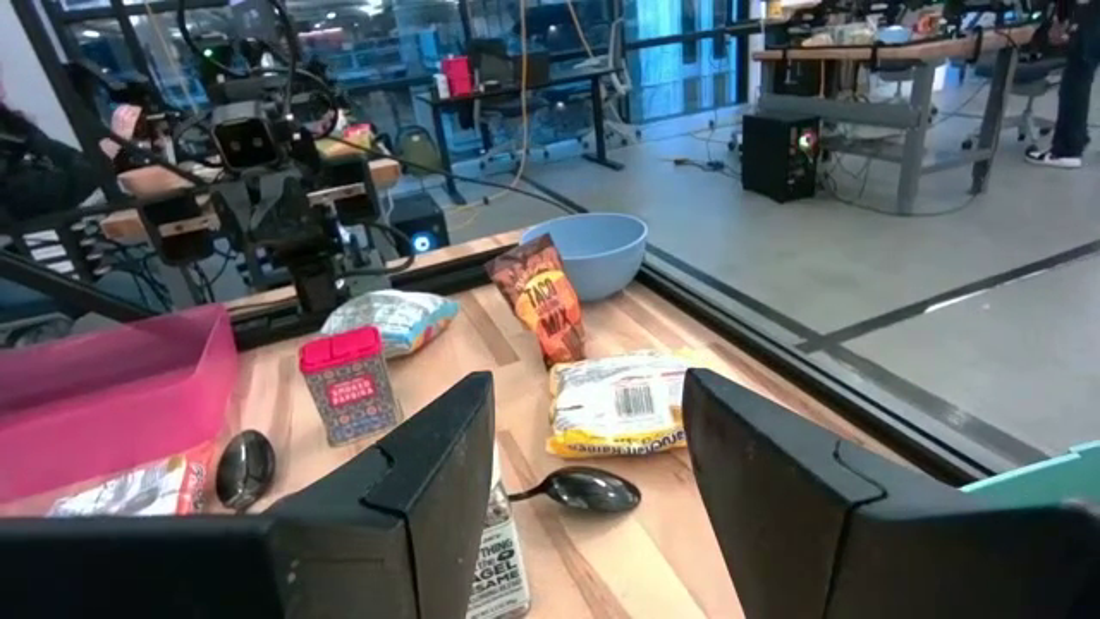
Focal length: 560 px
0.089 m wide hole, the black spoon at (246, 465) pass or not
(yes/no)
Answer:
Yes.
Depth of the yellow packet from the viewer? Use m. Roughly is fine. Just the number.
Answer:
0.43
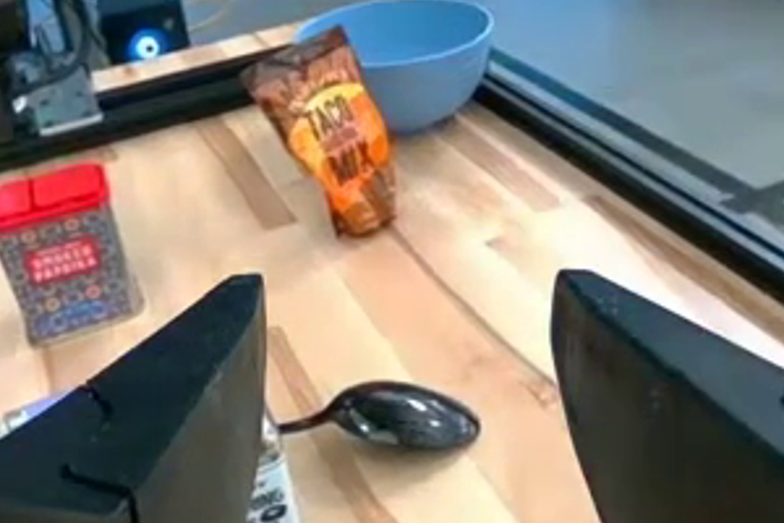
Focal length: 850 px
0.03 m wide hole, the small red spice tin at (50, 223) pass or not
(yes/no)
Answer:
No.
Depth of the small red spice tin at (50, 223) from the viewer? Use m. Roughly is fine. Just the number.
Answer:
0.44
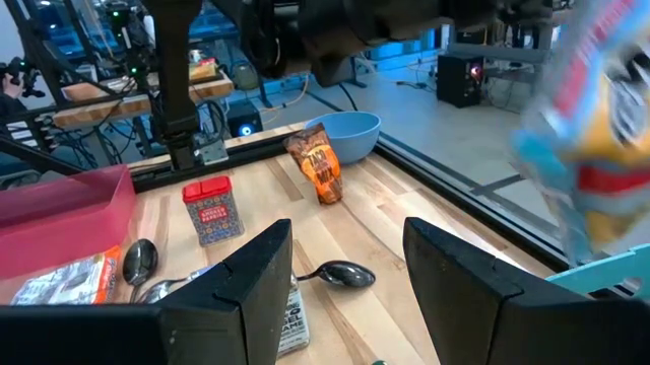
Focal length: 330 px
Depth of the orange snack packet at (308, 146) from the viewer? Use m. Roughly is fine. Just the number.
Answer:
0.51
